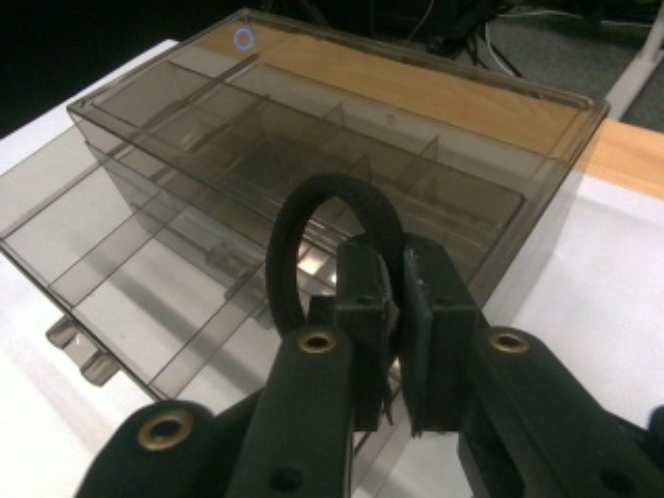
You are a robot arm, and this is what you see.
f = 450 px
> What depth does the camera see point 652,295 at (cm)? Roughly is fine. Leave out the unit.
24
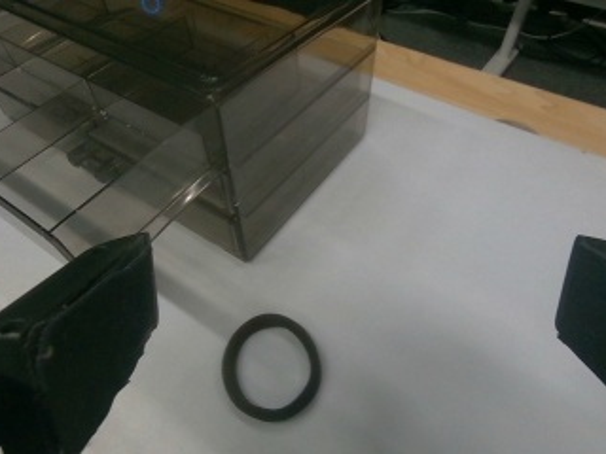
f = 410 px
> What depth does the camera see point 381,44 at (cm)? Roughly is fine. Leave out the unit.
42
